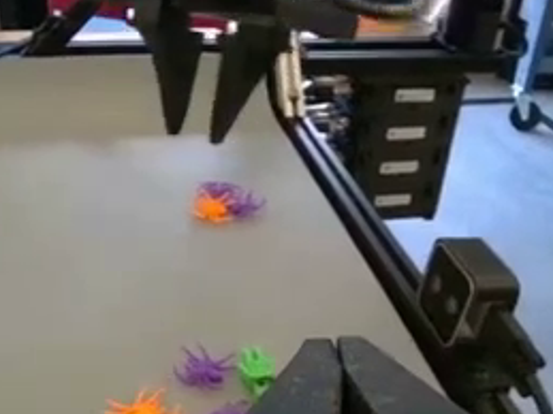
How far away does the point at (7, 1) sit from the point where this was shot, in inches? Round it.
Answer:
Somewhere near 40 inches.
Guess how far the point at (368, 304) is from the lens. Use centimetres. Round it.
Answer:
Roughly 40 centimetres from the viewpoint.
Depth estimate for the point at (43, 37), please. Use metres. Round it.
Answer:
The depth is 0.65 metres.
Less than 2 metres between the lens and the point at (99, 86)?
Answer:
yes
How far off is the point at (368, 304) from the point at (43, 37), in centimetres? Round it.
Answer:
Approximately 42 centimetres.
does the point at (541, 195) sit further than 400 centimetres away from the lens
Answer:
no
